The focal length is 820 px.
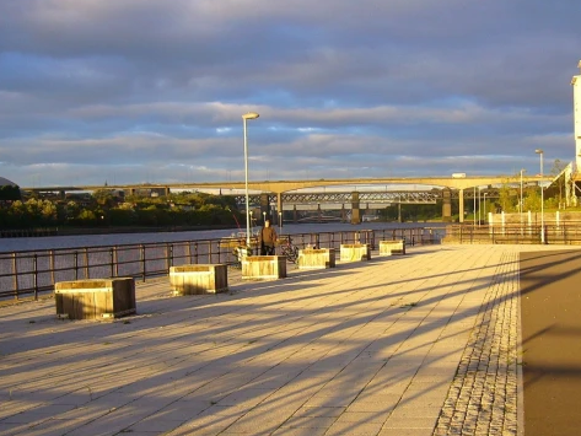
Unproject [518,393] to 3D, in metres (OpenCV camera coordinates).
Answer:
(2.16, 1.66, 7.66)

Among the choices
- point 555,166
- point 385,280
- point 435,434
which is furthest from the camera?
point 555,166

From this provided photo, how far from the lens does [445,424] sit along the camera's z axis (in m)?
6.57

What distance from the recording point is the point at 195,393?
26.2 feet

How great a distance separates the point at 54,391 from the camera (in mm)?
8251

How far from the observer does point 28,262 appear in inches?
1638

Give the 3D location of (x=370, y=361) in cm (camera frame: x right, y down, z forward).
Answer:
(93, 167, 952)

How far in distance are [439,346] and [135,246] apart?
12569 millimetres

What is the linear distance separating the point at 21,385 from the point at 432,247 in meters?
35.0

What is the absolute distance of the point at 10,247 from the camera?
64.3m

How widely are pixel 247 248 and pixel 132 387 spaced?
19.1m

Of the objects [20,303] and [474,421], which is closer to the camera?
[474,421]

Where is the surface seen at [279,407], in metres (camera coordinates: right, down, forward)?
(-0.10, 1.69, 7.35)

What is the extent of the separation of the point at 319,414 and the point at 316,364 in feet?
7.89

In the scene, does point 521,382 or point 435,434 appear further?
point 521,382

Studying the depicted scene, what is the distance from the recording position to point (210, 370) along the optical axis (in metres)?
9.17

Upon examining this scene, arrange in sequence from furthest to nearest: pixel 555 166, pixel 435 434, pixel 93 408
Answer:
pixel 555 166 > pixel 93 408 > pixel 435 434

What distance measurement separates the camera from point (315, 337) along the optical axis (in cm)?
1157

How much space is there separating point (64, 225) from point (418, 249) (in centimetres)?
5017

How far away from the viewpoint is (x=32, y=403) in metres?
7.74

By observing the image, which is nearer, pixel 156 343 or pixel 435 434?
pixel 435 434

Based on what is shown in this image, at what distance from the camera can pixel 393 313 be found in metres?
14.1

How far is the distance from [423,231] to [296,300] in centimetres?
3621
